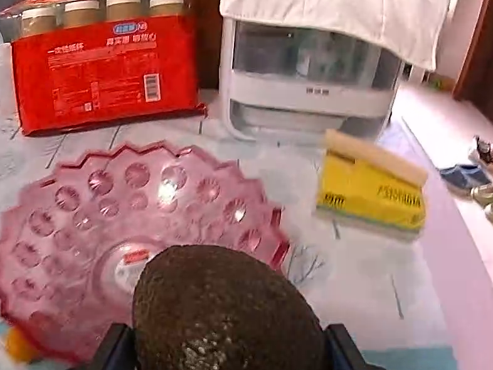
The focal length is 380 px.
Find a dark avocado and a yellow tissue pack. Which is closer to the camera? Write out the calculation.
Dark avocado: pixel (231, 351), depth ~ 8.9 cm
Yellow tissue pack: pixel (359, 190), depth ~ 42.4 cm
Comparison: 8.9 < 42.4
Closer: dark avocado
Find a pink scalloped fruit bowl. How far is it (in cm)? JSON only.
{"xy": [81, 232], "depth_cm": 39.7}
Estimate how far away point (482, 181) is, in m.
1.804
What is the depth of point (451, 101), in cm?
260.5
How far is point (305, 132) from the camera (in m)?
0.559
